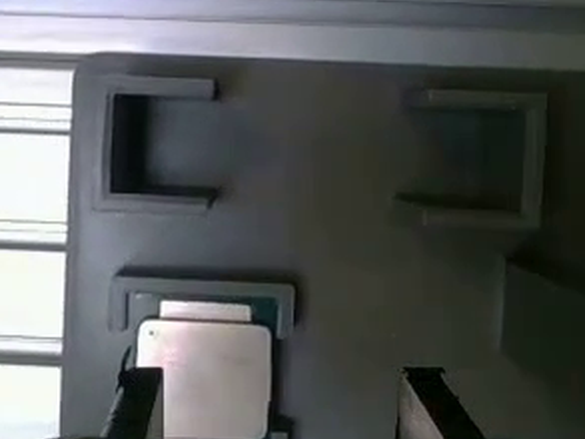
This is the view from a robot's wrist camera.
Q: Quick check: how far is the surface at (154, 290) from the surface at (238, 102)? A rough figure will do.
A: 0.07 meters
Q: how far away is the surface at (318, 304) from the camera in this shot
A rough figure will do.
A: 0.26 meters
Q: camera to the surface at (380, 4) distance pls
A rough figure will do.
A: 0.26 meters
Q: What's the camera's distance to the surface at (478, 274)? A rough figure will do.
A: 0.27 meters
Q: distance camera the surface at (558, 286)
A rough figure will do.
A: 0.23 meters
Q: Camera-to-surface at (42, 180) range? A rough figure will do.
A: 0.26 meters
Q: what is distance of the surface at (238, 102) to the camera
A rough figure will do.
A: 0.26 meters
